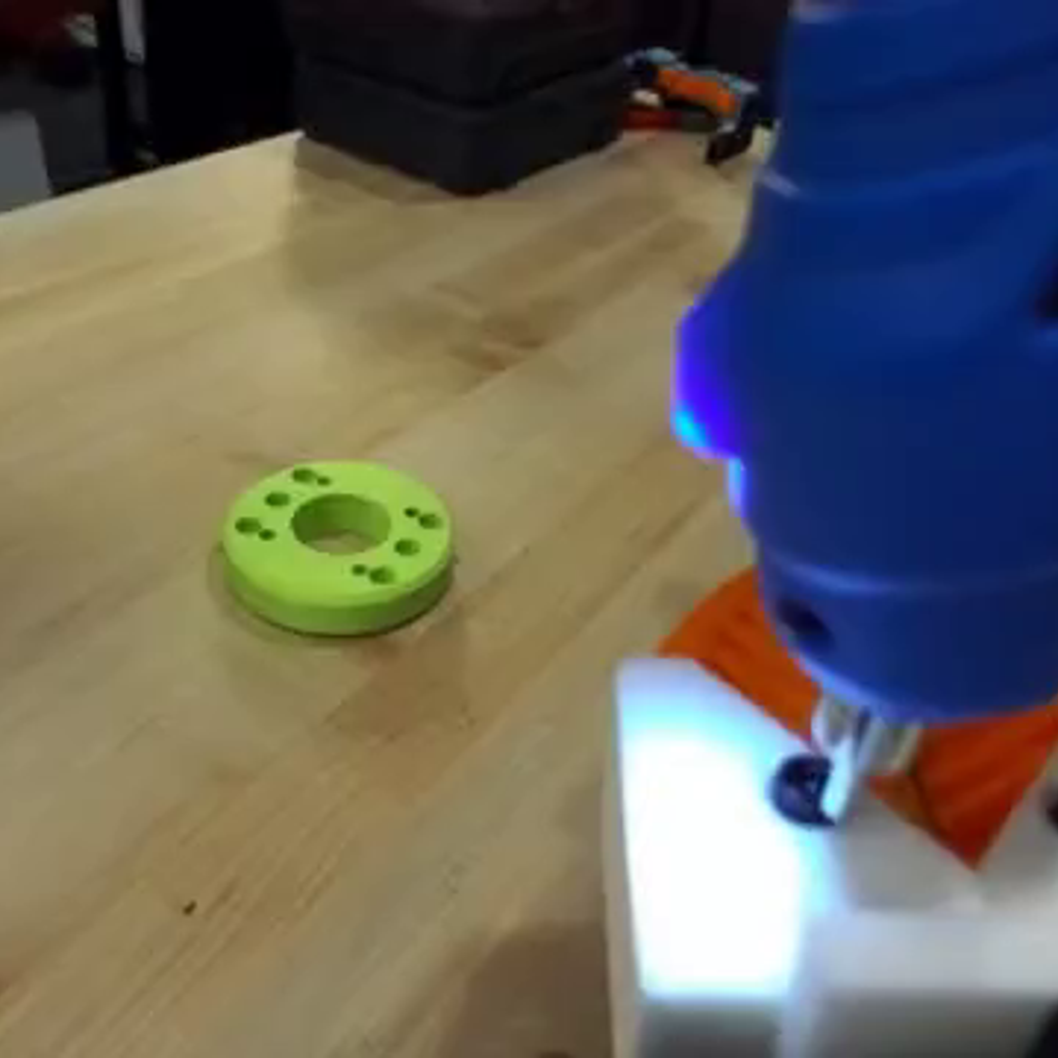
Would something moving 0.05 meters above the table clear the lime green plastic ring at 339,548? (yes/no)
yes
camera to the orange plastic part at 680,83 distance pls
about 0.945 meters
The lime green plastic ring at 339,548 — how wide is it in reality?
about 0.085 meters
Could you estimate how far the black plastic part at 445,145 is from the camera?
about 0.739 meters
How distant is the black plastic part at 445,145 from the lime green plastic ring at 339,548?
about 0.413 meters
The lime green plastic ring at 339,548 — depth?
about 0.432 meters
